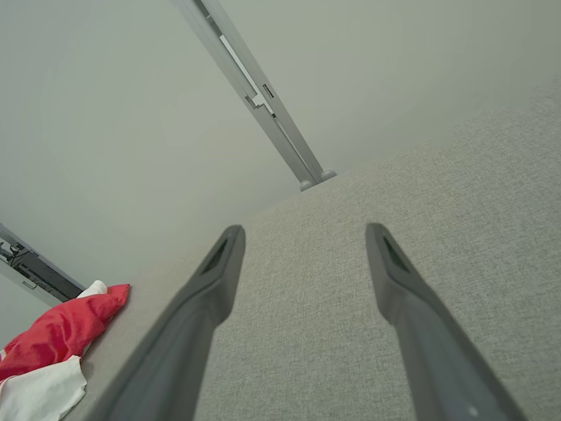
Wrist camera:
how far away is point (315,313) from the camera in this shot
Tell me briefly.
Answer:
The camera is 10.2 inches from point (315,313).
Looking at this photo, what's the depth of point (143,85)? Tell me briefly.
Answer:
Estimated at 28.9 inches.
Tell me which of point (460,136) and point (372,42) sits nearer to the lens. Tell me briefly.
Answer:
Closer: point (460,136)
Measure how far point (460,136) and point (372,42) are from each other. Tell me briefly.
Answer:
roughly 14.9 inches
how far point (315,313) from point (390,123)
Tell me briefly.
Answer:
I'd say 22.9 inches.
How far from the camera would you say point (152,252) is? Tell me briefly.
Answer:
Roughly 41.3 inches.
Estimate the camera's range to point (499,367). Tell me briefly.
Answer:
Looks like 6.2 inches.
